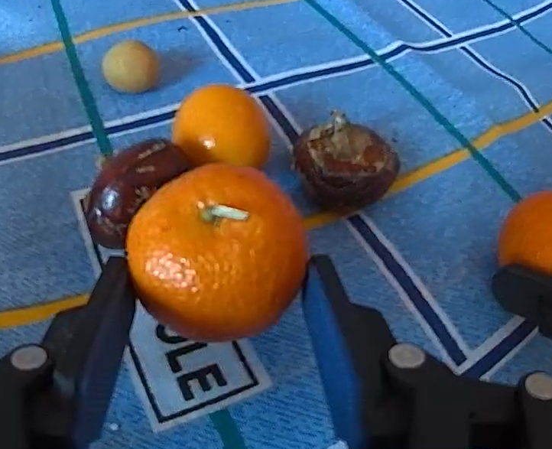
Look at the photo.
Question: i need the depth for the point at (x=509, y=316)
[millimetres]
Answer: roughly 159 millimetres

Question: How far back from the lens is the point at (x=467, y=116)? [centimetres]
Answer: roughly 22.4 centimetres

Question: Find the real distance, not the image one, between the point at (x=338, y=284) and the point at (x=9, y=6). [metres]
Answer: roughly 0.255 metres

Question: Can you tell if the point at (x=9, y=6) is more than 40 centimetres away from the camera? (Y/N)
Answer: N

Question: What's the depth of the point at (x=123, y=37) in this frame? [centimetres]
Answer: roughly 23.1 centimetres

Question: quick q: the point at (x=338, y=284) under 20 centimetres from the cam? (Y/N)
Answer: Y

